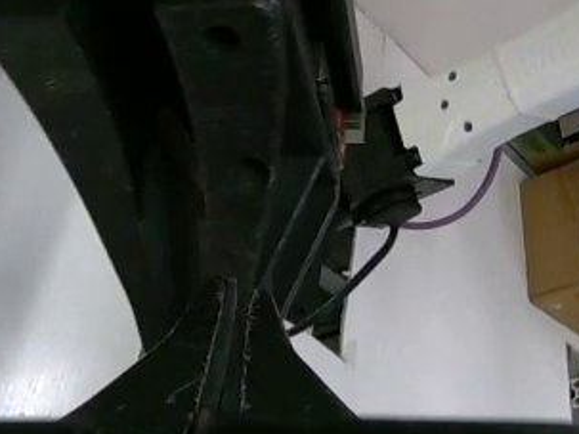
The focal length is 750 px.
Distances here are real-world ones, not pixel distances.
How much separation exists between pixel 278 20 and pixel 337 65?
64 millimetres

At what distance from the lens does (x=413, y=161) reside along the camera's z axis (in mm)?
500

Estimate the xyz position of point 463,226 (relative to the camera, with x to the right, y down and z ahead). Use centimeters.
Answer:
(19.2, 1.1, 83.7)

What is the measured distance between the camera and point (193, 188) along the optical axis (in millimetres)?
190

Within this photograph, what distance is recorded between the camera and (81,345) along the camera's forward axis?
1.486 feet

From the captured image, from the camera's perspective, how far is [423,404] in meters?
0.68

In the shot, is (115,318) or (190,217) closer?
(190,217)

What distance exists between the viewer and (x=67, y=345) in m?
0.45

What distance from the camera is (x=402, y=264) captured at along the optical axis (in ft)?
2.39

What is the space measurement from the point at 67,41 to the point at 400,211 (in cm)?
40.8

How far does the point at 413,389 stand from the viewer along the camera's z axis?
0.68 meters

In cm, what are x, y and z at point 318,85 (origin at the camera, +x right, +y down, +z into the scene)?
(0.7, -3.1, 17.5)

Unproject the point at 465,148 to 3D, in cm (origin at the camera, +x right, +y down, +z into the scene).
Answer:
(11.2, -4.4, 48.2)

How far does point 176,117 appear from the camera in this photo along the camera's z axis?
0.18 m

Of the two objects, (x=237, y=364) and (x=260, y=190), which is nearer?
(x=237, y=364)

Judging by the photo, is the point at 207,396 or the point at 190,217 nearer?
the point at 207,396

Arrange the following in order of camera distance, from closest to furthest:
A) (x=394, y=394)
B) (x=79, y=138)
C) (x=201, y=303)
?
1. (x=201, y=303)
2. (x=79, y=138)
3. (x=394, y=394)

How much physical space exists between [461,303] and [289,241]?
62.2 cm

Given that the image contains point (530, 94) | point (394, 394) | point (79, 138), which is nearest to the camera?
point (79, 138)

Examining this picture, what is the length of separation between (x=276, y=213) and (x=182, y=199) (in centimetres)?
2.3

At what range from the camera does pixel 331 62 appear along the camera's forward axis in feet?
0.62

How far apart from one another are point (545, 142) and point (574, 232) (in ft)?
0.47

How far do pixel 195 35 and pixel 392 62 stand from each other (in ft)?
2.38
